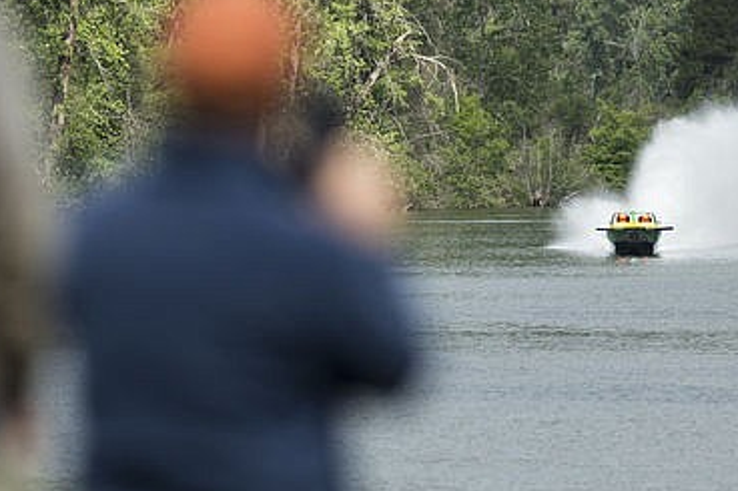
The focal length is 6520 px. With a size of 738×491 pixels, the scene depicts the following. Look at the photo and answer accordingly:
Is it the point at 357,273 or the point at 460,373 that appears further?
the point at 460,373

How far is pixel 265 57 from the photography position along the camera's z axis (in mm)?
10242

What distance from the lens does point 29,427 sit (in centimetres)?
1019

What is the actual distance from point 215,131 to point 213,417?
0.48 meters

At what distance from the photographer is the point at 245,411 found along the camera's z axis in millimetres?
10069

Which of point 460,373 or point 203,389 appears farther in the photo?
point 460,373

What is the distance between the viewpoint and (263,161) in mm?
10375

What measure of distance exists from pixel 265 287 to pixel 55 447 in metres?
43.8

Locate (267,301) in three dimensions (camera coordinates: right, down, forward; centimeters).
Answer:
(-16, 9, 1005)

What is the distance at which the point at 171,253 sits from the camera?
10.1 meters

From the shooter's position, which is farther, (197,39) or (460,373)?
(460,373)

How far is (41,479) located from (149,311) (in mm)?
37134

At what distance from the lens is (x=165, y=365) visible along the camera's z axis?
399 inches

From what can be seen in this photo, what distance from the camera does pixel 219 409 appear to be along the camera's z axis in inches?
397

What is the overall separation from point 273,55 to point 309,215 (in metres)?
0.27

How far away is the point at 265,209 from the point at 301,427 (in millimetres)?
346

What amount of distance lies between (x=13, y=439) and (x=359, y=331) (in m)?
0.58

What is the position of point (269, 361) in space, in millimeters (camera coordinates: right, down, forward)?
(-154, 180, 10085)

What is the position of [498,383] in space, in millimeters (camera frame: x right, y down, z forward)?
(1395, 1492, 70254)

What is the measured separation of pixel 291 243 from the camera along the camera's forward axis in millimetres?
10062

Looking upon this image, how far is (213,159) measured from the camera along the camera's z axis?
10.3m
